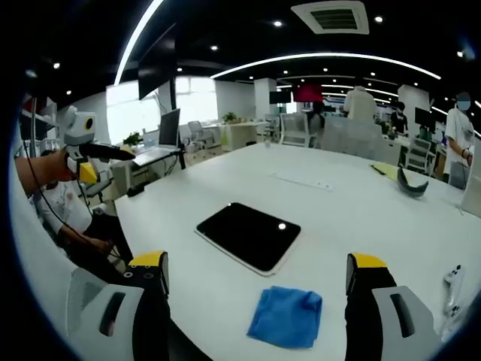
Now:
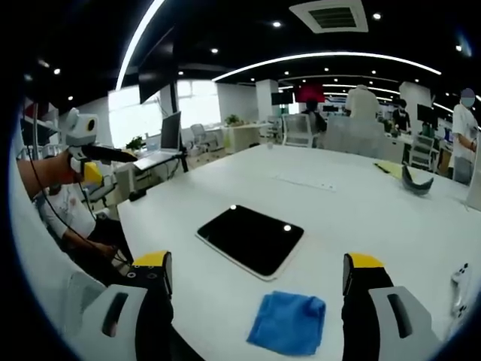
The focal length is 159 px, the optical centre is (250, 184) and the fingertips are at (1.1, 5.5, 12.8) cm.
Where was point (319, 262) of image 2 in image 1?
[315, 259]
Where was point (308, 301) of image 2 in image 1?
[306, 295]
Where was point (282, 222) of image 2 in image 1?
[279, 220]
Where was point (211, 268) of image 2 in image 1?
[210, 263]
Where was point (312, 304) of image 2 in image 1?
[309, 298]
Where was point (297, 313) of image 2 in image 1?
[294, 307]
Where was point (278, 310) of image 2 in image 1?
[276, 304]
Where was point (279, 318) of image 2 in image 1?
[277, 311]
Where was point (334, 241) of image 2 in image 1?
[331, 239]
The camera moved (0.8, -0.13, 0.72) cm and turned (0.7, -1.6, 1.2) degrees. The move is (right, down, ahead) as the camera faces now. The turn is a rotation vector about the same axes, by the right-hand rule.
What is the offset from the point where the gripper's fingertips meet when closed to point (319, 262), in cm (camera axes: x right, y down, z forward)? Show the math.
Same point in image 1: (315, 259)
Lens distortion: too large to triangulate
Depth ~ 26.3 cm
Right of the camera ~ 13.5 cm
Down from the camera ~ 15.4 cm
Offset = (right, down, depth) - fingertips = (13.5, 15.4, 26.3) - (1.1, 5.5, 12.8) = (12.4, 9.9, 13.5) cm
Would closing now pinch that exact spot? no
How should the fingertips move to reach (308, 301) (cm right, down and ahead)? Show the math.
Same point in image 1: (306, 295)
Lens distortion: too large to triangulate
Depth ~ 17.3 cm
Right of the camera ~ 8.5 cm
Down from the camera ~ 17.0 cm
Offset = (right, down, depth) - fingertips = (8.5, 17.0, 17.3) - (1.1, 5.5, 12.8) = (7.4, 11.5, 4.5) cm
Would closing now pinch that exact spot? no
